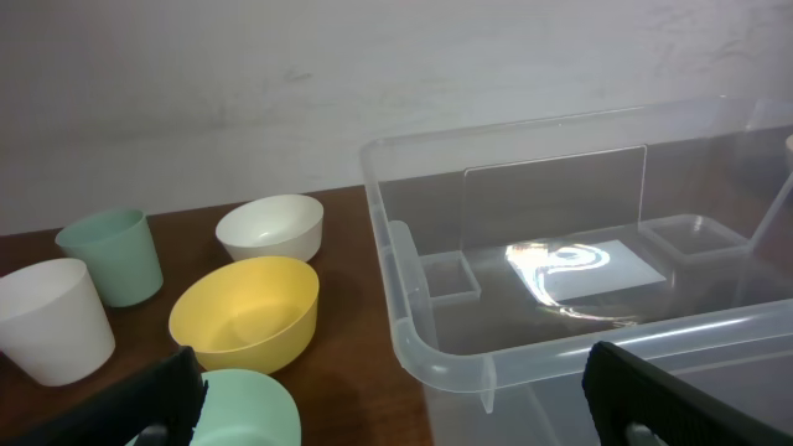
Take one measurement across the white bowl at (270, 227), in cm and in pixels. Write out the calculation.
Actual size ~ 12.1 cm
Edges: (216, 227), (321, 227)
Apparent size = 321 - 216 = 105 px
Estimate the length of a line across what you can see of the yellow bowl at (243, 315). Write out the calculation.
Actual size ~ 11.4 cm
Edges: (172, 308), (315, 317)
Apparent size = sqrt((315 - 172)**2 + (317 - 308)**2) = 143 px
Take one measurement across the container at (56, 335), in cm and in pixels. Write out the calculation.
Actual size ~ 10.3 cm
Edges: (29, 267), (70, 381)
Apparent size = sqrt((70 - 29)**2 + (381 - 267)**2) = 121 px
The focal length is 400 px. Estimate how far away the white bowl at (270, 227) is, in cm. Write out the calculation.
Depth = focal length * actual size / apparent size = 400 * 12.1 / 105 = 46.1 cm
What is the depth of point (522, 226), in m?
0.429
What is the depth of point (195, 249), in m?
0.510
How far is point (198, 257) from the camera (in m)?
0.491
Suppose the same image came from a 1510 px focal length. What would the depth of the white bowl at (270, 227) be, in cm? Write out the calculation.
Depth = focal length * actual size / apparent size = 1510 * 12.1 / 105 = 174.0 cm
